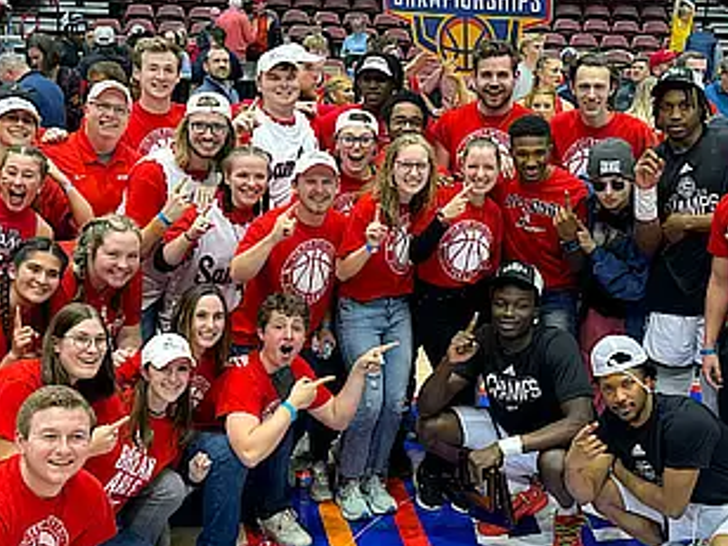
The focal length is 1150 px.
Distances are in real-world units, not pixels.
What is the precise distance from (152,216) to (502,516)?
175 centimetres

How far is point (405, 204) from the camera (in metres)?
4.27

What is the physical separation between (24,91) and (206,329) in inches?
83.3

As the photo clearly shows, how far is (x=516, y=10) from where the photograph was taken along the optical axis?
581cm

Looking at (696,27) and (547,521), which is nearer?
(547,521)

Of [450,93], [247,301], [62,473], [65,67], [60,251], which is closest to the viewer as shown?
[62,473]

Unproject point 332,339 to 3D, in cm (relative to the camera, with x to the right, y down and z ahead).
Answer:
(-12, 26, 445)

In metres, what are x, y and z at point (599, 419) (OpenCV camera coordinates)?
(0.81, 0.50, 4.01)

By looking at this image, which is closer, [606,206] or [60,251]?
[60,251]

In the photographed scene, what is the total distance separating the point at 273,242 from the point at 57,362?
1.05 meters

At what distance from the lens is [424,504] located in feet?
15.2

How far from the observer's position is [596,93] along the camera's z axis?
187 inches

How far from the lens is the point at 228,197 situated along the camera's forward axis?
4.22 metres

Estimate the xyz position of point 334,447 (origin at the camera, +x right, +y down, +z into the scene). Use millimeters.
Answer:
(-124, 725, 4767)

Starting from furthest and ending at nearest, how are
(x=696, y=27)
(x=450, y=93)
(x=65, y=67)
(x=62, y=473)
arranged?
(x=696, y=27) → (x=65, y=67) → (x=450, y=93) → (x=62, y=473)

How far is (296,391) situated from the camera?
3723mm

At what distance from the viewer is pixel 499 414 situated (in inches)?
170

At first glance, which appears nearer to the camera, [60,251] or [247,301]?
[60,251]

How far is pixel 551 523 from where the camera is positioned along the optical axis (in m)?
4.42

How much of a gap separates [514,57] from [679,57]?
4.42 meters

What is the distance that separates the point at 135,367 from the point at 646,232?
194cm

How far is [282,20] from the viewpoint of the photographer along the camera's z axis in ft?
47.6

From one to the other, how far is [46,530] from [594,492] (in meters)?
1.92
